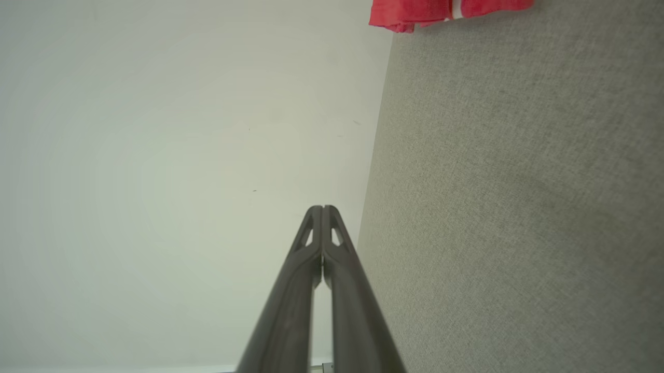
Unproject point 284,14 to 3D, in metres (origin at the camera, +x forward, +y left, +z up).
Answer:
(0.443, 0.080, 0.299)

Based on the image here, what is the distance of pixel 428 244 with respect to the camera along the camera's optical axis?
23.2 centimetres

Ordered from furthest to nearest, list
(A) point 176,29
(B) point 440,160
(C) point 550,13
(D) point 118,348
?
(D) point 118,348, (A) point 176,29, (B) point 440,160, (C) point 550,13

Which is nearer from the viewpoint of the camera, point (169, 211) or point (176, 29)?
point (176, 29)

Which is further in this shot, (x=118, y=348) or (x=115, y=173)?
(x=118, y=348)

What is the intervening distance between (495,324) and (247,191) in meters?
0.519

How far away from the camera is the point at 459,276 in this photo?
18.7 cm

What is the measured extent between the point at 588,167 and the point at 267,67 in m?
0.482

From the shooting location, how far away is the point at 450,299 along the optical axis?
7.83 inches

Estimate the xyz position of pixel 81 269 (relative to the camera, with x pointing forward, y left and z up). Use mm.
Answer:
(599, 610, -209)

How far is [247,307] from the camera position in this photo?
725 mm

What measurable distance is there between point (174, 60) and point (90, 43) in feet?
0.442

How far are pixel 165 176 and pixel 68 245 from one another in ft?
1.024

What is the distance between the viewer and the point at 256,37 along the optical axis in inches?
17.78

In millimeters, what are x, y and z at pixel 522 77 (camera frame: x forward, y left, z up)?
(136, -105, 59)

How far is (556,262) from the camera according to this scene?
0.392 feet

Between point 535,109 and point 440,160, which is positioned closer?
point 535,109

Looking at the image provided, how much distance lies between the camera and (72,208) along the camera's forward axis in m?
0.532

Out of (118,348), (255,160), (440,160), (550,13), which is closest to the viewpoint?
(550,13)

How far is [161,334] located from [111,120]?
627 mm

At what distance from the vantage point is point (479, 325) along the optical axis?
0.552 feet

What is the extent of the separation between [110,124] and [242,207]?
29.7 centimetres

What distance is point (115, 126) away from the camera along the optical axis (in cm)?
47.3
